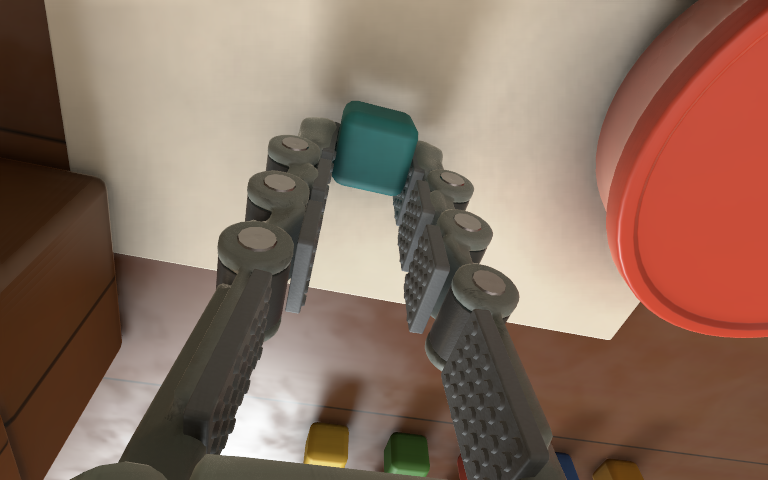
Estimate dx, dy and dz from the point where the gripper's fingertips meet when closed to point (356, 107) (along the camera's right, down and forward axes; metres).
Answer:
(-0.003, -0.023, -0.008)

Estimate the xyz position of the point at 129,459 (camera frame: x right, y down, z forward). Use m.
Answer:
(-0.034, 0.029, 0.060)

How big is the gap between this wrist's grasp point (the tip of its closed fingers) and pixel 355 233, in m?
0.051

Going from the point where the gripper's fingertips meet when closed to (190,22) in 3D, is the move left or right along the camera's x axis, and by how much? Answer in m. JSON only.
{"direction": "left", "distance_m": 0.057}

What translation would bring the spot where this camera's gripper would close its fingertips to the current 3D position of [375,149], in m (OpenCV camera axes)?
(0.003, -0.009, -0.010)

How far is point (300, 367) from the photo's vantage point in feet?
0.815

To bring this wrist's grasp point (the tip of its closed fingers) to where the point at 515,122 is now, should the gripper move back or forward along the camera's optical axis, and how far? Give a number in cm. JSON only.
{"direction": "forward", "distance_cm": 2.1}

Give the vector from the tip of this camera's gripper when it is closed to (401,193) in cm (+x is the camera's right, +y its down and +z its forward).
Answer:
(1.1, 0.3, 0.1)

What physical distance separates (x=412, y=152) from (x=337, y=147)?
23mm

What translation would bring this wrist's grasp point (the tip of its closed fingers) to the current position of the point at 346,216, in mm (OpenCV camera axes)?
(-10, 8, 43)

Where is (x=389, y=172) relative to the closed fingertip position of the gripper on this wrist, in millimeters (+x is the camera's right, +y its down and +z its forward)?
(7, -3, -7)

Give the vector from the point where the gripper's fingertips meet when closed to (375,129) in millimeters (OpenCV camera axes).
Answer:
(3, -15, -13)

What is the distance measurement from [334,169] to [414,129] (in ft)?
0.090

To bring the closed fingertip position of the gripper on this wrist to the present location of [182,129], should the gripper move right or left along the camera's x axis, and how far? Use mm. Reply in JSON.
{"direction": "left", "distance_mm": 69}

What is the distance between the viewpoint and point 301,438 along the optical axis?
0.287 m

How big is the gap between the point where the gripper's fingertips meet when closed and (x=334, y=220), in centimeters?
4.8

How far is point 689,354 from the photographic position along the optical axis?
9.88 inches

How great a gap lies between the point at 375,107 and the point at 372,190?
2.7 cm

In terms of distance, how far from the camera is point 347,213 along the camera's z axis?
0.191 metres

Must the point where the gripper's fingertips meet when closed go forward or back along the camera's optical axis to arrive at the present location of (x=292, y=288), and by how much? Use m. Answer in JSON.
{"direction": "back", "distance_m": 0.044}
